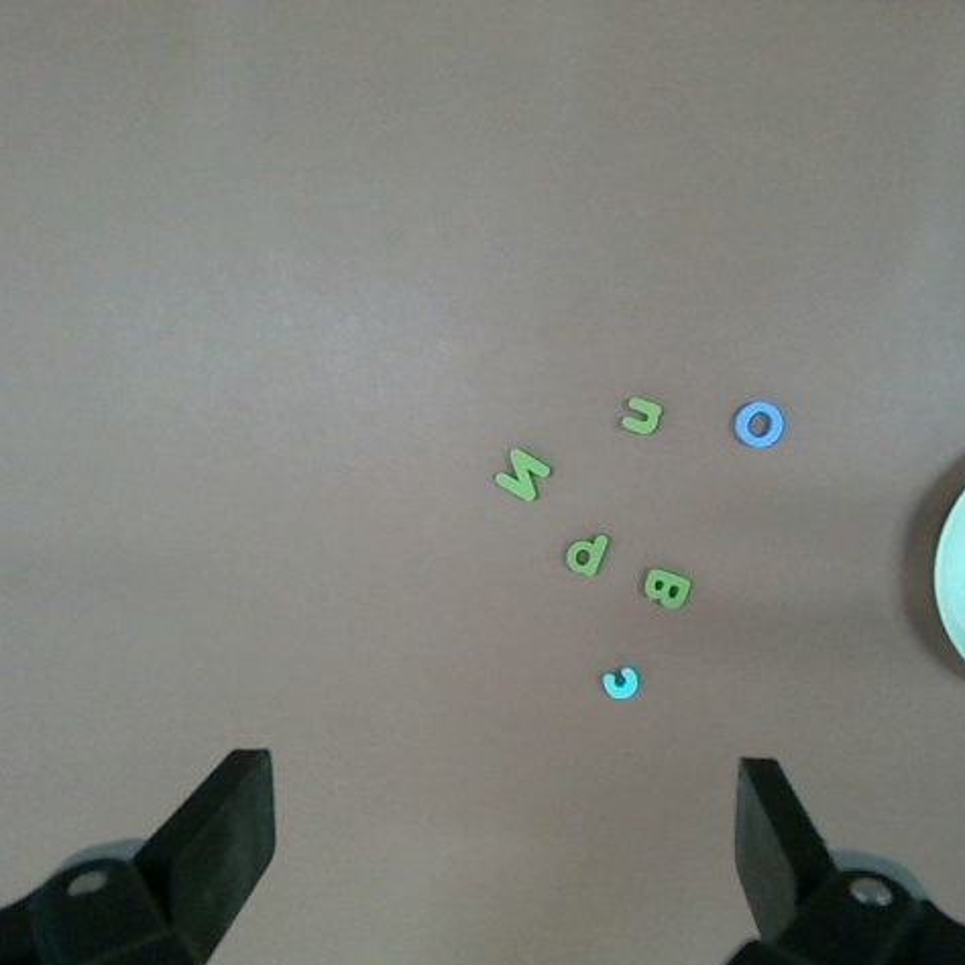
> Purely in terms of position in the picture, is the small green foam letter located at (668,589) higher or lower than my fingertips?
In the picture, the small green foam letter located at (668,589) appears higher than the fingertips.
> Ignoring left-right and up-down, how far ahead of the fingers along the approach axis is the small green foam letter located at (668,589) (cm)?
Looking down the gripper's axis, the fingertips are behind the small green foam letter located at (668,589) by 41.8 cm.
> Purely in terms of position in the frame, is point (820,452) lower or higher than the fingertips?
Point (820,452) is higher in the frame.
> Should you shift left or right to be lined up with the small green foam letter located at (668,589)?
For alignment with the small green foam letter located at (668,589), the direction of travel is right.
